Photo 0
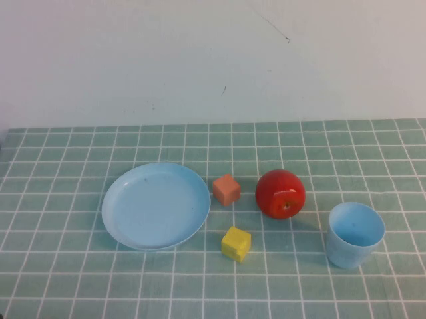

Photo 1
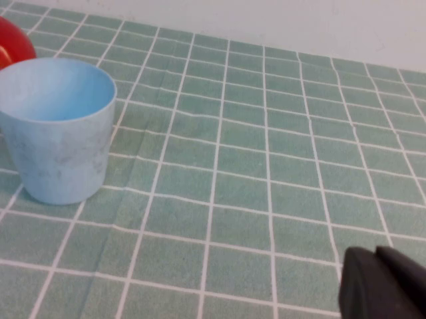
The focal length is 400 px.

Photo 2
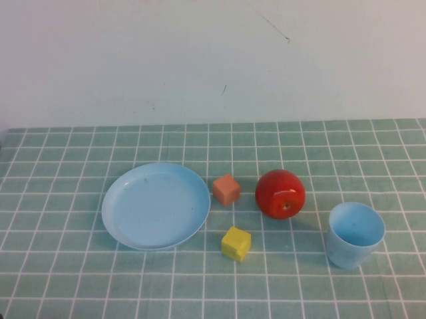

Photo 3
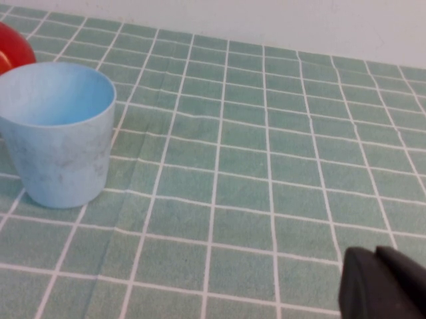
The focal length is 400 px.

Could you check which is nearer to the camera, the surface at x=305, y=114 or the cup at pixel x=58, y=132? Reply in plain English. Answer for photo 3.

Of the two, the surface at x=305, y=114 and the cup at pixel x=58, y=132, the one nearest the camera is the cup at pixel x=58, y=132.

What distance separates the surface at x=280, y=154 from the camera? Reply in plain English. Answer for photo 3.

The surface at x=280, y=154 appears at a camera distance of 38.5cm.

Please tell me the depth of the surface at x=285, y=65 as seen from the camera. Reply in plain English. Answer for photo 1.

Measured from the camera, the surface at x=285, y=65 is 52.9cm away.

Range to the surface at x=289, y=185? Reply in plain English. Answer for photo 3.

The range from the camera to the surface at x=289, y=185 is 35.5cm.

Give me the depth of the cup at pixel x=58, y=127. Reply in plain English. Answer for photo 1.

From where the picture was taken, the cup at pixel x=58, y=127 is about 24.1cm away.

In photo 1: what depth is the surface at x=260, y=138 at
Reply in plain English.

The estimated depth of the surface at x=260, y=138 from the camera is 40.1cm.

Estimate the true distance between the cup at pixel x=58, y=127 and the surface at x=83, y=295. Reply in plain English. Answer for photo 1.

From the cup at pixel x=58, y=127 to the surface at x=83, y=295 it is 10.3cm.

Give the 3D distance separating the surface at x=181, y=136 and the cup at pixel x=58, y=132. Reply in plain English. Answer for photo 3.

From the surface at x=181, y=136 to the cup at pixel x=58, y=132 it is 15.7cm.

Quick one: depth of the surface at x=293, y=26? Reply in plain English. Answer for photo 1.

The surface at x=293, y=26 is at a depth of 54.7cm.

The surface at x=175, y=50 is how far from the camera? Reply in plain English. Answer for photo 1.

The picture puts the surface at x=175, y=50 at a depth of 51.2cm.

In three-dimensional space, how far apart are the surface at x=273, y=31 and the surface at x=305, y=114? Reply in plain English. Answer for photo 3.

The Euclidean distance from the surface at x=273, y=31 to the surface at x=305, y=114 measures 16.7cm.

